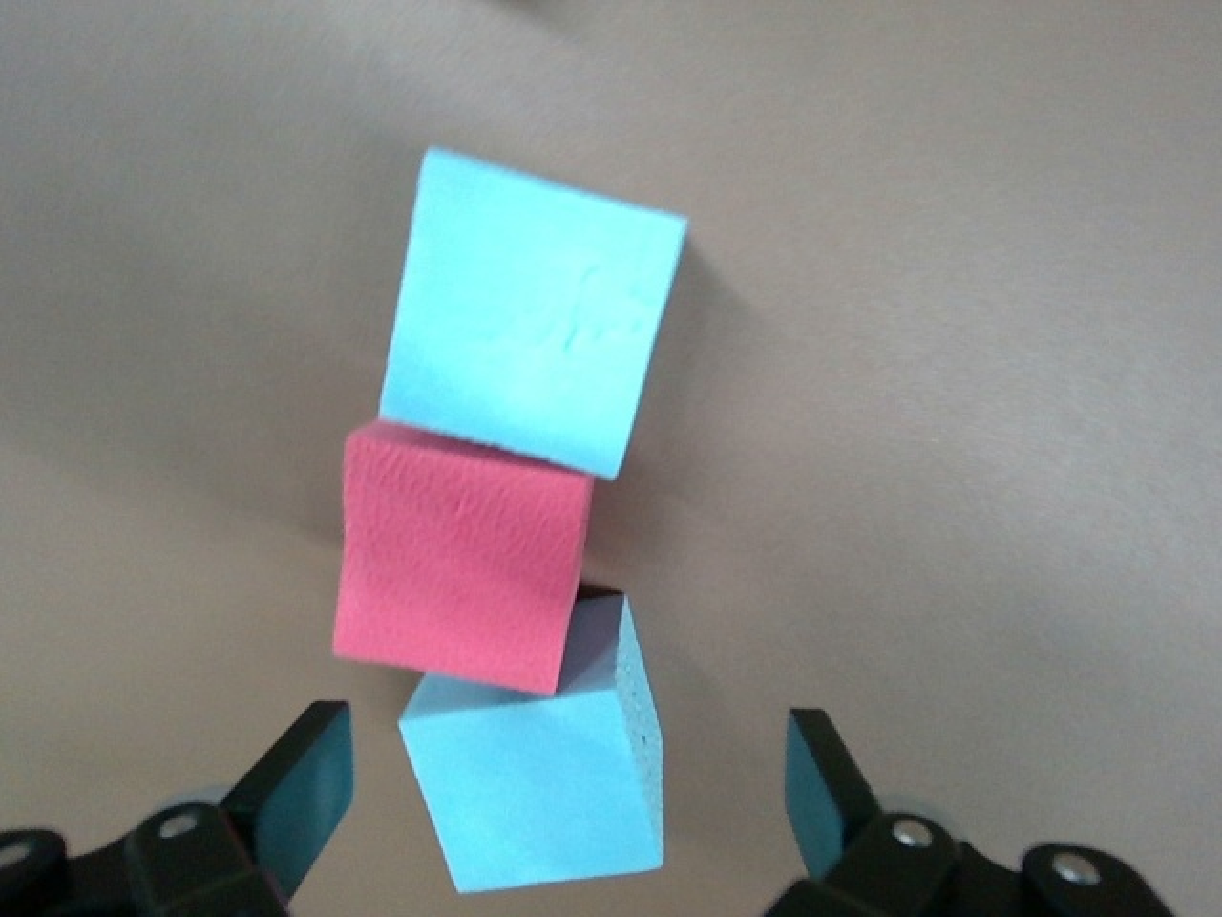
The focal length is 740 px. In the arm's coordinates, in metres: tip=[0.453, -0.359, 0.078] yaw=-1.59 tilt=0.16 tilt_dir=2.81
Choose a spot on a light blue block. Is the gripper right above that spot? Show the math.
Light blue block: at (537, 281)
Where the gripper would land: (587, 650)
Offset right in the picture ≈ -0.007 m
Offset up in the picture ≈ 0.101 m
Picture right, in the arm's axes = (cos(yaw), sin(yaw)) = (cos(-1.59), sin(-1.59)) = (-0.019, -1.000)
Picture up, in the arm's axes = (-sin(yaw), cos(yaw)) = (1.000, -0.019)
Move = offset right × picture right + offset up × picture up = -0.007 × (-0.019, -1.000) + 0.101 × (1.000, -0.019) = (0.101, 0.005) m
Goal = tip + move = (0.453, -0.359) + (0.101, 0.005) = (0.554, -0.354) m
Distance to move = √(0.101² + 0.005²) = 0.101 m
Lined up (within 0.02 m)? 0.101 ≥ 0.02, so no
